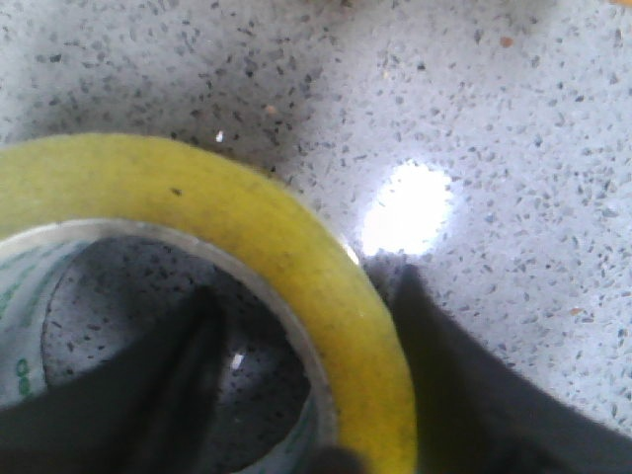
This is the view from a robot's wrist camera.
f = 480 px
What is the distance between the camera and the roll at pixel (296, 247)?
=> about 3 inches
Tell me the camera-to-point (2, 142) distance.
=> about 5 inches
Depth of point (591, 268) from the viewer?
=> about 5 inches
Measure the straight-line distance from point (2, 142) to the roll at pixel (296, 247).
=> about 4 inches
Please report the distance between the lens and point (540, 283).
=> about 5 inches
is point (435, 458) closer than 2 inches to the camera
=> no
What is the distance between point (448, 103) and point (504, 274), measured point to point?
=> about 2 inches
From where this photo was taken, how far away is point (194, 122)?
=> about 5 inches
